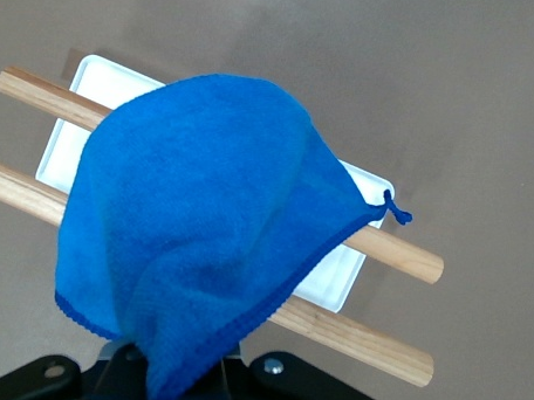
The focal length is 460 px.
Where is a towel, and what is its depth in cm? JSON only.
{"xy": [210, 197], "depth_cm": 15.2}
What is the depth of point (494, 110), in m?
0.313
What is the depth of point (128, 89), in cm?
32.4
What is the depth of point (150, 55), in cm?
32.6
